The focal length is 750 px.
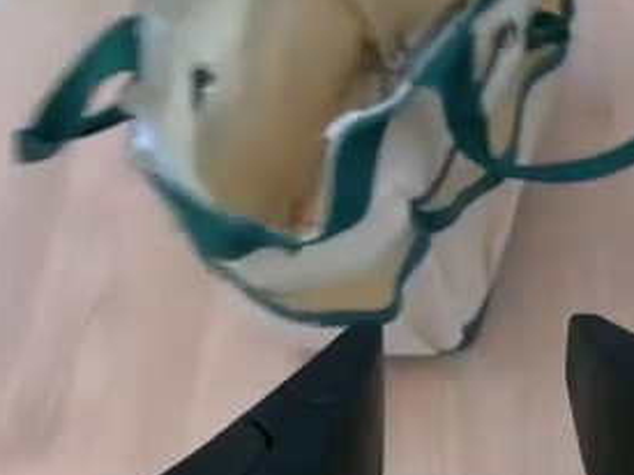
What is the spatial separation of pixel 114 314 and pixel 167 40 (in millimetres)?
159

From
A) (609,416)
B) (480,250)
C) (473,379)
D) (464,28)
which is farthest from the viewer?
(473,379)

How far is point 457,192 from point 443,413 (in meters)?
0.11

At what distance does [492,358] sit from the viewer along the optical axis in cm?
30.3

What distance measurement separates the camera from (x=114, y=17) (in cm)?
45.6

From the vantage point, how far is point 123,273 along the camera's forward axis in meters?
0.37

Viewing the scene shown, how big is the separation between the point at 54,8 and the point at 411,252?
347 millimetres

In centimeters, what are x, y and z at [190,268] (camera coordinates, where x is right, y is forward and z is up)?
(-5.9, 36.2, -1.4)

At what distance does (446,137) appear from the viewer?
21.7 centimetres

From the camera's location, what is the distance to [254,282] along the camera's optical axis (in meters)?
0.22

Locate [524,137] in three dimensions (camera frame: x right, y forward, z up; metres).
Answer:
(0.074, 0.259, 0.036)

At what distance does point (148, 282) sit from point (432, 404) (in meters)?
0.15

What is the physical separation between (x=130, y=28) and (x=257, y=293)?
91mm

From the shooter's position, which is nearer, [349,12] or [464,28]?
[464,28]

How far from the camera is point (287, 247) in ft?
0.66

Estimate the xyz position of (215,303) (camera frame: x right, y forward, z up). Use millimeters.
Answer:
(-45, 351, -30)

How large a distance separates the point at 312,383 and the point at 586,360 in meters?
0.04

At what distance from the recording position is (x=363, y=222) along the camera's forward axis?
8.23 inches

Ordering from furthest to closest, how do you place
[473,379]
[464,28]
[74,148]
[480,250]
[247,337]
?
[74,148]
[247,337]
[473,379]
[480,250]
[464,28]

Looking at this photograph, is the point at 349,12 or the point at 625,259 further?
the point at 349,12

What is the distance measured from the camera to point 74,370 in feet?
1.16

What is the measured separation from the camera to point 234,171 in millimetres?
289

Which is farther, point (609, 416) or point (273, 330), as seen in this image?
point (273, 330)
